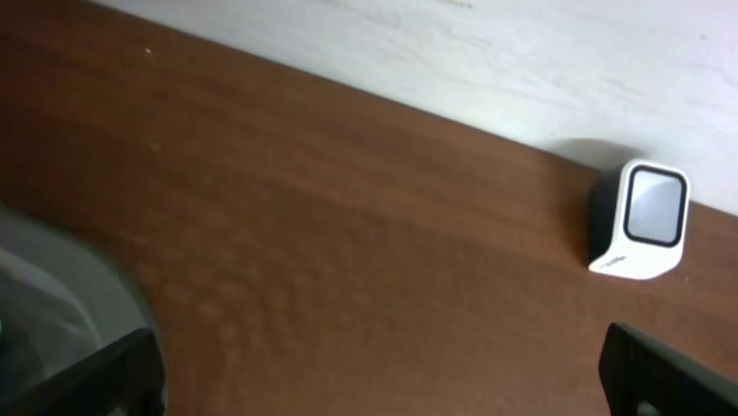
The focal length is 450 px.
**Question:** does the surface at [560, 304] exceed 30 centimetres in distance from the camera
Write 1 for yes and 0 for no.
**Answer:** 1

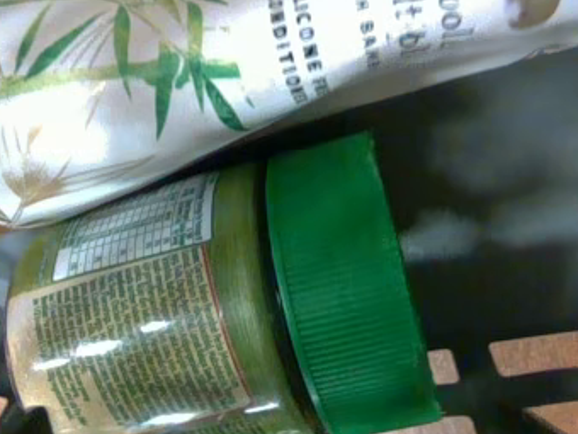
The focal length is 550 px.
**Question:** does the surface at [22, 428] exceed 5 centimetres in distance from the camera
Write 1 for yes and 0 for no.
**Answer:** 1

